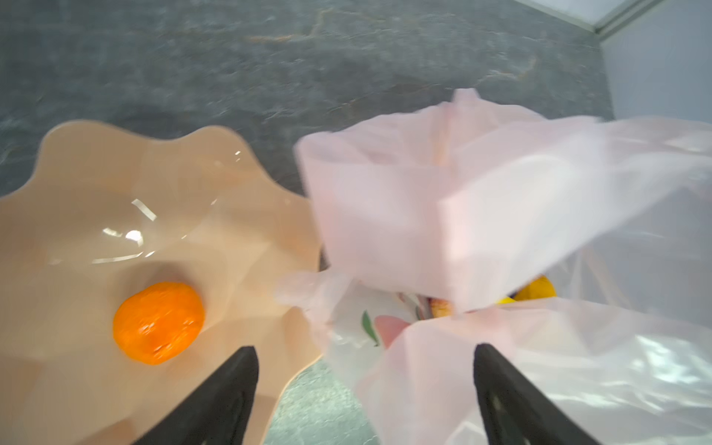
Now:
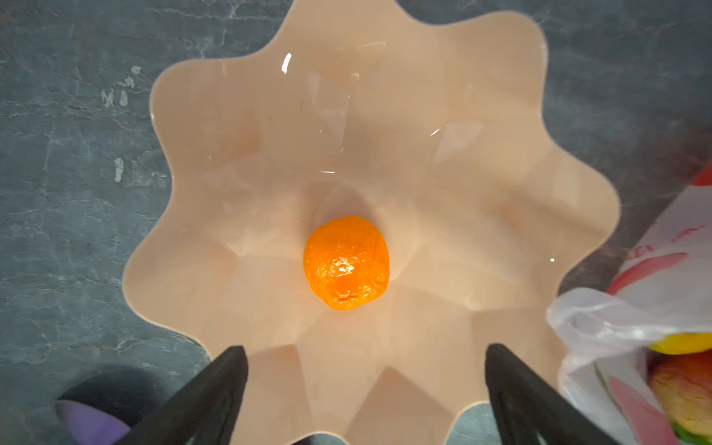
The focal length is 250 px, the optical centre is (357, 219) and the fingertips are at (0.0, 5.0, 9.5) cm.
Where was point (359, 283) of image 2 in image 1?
[167, 332]
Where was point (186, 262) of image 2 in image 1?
out of view
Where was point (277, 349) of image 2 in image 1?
[109, 427]
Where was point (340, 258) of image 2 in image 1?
[142, 320]
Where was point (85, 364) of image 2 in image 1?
out of view
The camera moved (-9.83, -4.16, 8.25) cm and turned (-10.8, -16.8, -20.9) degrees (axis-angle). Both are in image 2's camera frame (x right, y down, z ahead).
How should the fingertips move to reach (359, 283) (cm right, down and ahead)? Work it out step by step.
In image 1: (167, 332)
Lens distortion: small
Corrected for the turn = (167, 332) rotated by (10.8, 16.8, 20.9) degrees = (254, 219)
Shift in x = 254 - 359 = -105 px
Pixels from centre = 254 - 357 = -103 px
Depth = (focal length * move right - pixels from centre * move ahead) / shift = (250 * (-9.83) - (-103) * 8.25) / (-105) = (-2457.5 - (-849.75)) / (-105) = -1607.75 / (-105) = 15.3 cm
Right of the camera ≈ 0.2 cm
Down from the camera ≈ 3.7 cm
Offset = (right, down, depth) - fingertips = (0.2, 3.7, 15.3) - (0.0, 5.0, 9.5) = (0.2, -1.3, 5.8) cm
Would the fingertips close on that exact spot? no
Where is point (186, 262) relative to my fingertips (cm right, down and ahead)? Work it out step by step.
In image 1: out of view, so can't triangulate
Estimated depth ≈ 14.4 cm
Right of the camera = (x - centre x) * depth / focal length = (186 - 357) * 14.4 / 250 = -9.8 cm
Down from the camera = (y - centre y) * depth / focal length = (262 - 219) * 14.4 / 250 = 2.5 cm
Offset = (right, down, depth) - fingertips = (-9.8, 2.5, 14.4) - (0.0, 5.0, 9.5) = (-9.8, -2.5, 4.9) cm
Would the fingertips close on that exact spot? no
